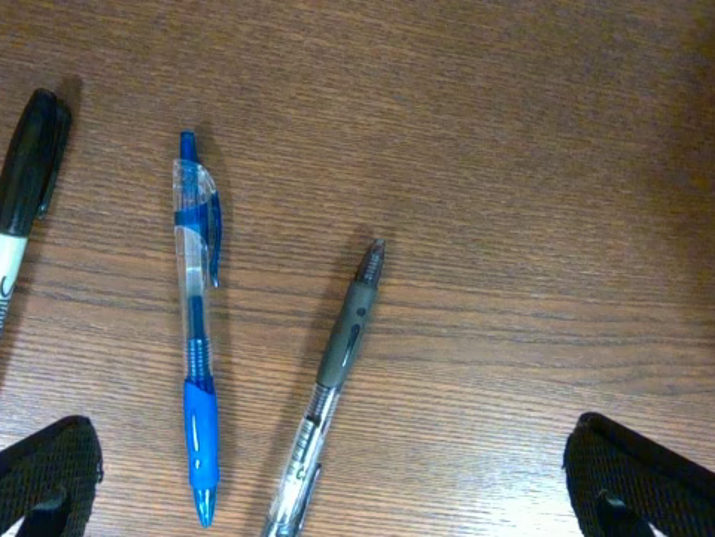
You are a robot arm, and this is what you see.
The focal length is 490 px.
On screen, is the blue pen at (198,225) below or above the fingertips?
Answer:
Above.
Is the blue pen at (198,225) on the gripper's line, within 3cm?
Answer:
No.
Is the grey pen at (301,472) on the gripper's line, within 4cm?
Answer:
No.
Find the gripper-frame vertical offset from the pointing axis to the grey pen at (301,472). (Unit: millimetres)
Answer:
74mm down.
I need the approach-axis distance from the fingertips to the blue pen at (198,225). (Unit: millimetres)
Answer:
Around 88mm.
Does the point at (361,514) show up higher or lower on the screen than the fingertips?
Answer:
Lower.
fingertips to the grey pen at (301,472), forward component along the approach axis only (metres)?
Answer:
Around 0.057m.
